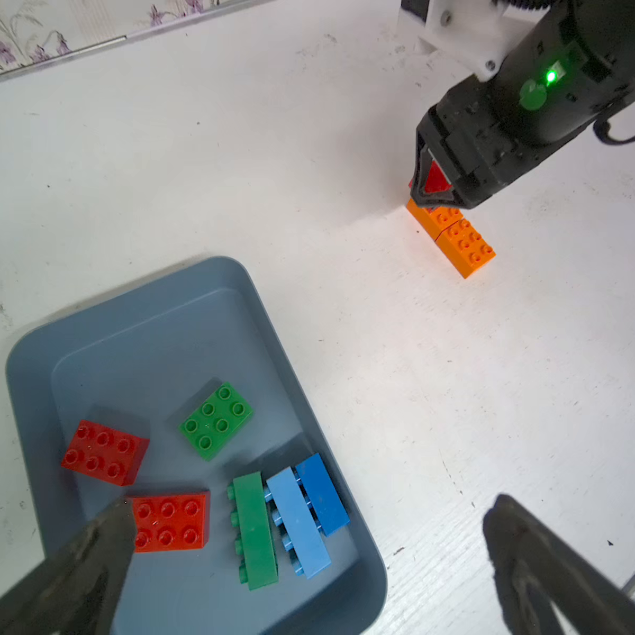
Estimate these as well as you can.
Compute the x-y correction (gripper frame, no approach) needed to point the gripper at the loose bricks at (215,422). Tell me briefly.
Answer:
You'd move 7.4 cm to the left and 10.2 cm down.
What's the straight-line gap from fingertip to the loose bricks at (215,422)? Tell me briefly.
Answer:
I estimate 19.0 cm.
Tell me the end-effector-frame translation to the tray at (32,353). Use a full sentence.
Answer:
Go 21.5 cm to the left, 6.1 cm down and 16.7 cm forward.
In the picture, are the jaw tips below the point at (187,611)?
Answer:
No.
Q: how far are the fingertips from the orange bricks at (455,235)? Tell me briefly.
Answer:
Close to 31.8 cm.
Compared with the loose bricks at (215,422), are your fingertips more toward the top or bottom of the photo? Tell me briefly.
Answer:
The fingertips are nearer the bottom of the photo than the loose bricks at (215,422).
